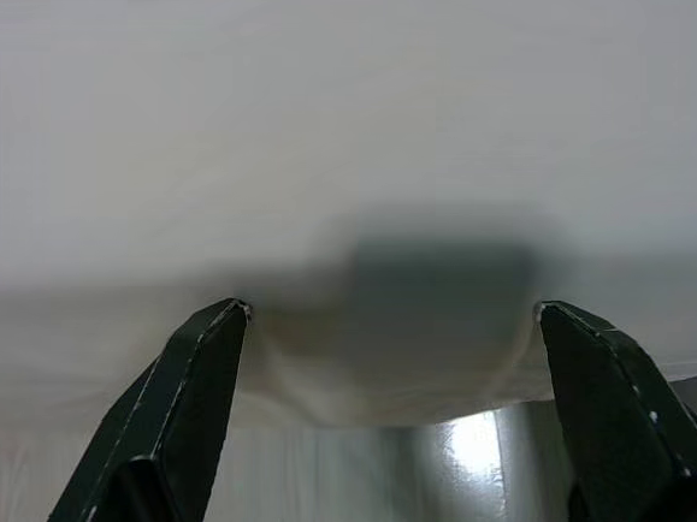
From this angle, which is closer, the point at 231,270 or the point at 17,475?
the point at 231,270

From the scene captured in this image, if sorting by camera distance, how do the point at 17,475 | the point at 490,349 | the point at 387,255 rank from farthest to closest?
1. the point at 17,475
2. the point at 490,349
3. the point at 387,255

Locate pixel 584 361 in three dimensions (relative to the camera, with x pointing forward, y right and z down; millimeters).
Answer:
(87, 43, 18)

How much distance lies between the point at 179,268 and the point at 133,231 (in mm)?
13

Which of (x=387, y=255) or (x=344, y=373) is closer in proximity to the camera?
(x=387, y=255)

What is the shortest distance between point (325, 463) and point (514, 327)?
47.3 cm

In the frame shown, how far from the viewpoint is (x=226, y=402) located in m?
0.09

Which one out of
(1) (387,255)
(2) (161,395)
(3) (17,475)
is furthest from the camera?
(3) (17,475)

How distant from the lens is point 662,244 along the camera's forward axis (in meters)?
0.10

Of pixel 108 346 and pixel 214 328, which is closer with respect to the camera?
pixel 214 328

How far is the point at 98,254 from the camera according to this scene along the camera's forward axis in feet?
0.33

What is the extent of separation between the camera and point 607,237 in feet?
0.31

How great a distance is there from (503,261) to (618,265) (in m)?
0.03

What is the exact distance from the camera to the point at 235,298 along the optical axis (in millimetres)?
101

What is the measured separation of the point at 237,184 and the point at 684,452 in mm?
84

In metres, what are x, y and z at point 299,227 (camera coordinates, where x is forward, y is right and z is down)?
(0.099, -0.010, -0.007)

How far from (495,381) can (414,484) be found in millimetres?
428

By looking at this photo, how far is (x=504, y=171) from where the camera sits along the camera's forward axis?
0.10 m

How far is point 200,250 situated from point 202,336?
2.1cm

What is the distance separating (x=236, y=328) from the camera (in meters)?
0.10

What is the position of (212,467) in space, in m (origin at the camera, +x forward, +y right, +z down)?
(0.086, -0.024, 0.036)

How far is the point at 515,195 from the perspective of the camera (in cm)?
10.1

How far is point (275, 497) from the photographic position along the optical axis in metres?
0.53
